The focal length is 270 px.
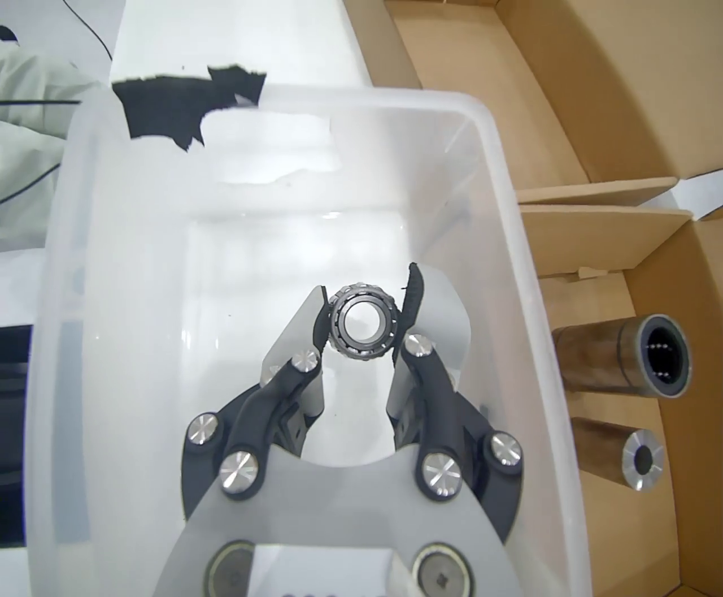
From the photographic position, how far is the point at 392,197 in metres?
0.206

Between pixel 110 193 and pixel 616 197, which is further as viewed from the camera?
pixel 616 197

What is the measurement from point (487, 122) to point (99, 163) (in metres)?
0.192

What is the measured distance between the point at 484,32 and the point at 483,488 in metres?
0.439

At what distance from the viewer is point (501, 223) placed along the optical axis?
0.121 meters

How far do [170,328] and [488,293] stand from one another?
198 mm

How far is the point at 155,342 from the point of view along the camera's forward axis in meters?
0.176

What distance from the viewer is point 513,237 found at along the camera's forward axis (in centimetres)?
11.9

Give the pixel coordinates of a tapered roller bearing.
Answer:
(363,327)

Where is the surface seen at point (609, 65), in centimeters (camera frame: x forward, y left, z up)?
(22.0, -24.1, 21.0)

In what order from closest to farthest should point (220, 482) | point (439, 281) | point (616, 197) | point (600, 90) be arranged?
point (220, 482) < point (439, 281) < point (616, 197) < point (600, 90)

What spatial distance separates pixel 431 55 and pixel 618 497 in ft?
1.433

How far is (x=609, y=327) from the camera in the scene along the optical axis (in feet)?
0.542

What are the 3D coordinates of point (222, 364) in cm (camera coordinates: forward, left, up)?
(18.0, 8.8, -5.1)

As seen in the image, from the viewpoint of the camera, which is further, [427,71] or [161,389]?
[427,71]

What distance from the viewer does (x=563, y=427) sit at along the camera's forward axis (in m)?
0.100

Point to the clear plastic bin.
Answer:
(497, 169)

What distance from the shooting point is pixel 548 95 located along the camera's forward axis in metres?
0.276

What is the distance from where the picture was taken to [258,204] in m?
0.201
